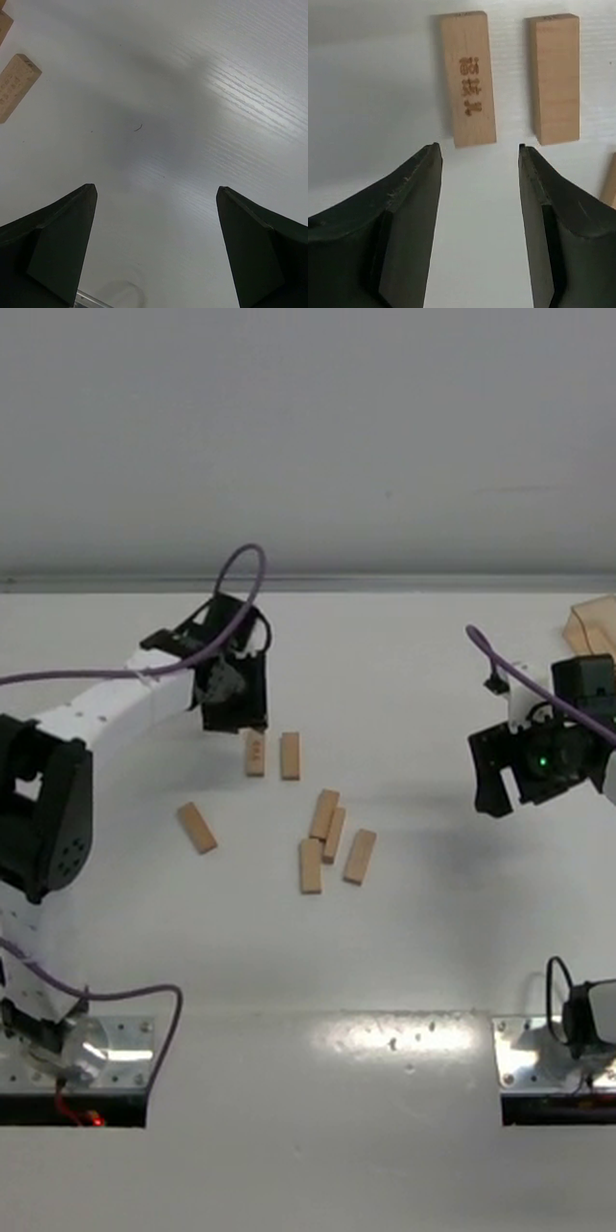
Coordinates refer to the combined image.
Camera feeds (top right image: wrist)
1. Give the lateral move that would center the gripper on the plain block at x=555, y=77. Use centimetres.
Right by 4 centimetres.
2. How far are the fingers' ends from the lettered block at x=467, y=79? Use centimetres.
6 centimetres.
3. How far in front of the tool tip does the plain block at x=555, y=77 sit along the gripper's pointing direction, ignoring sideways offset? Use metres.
0.07 metres.
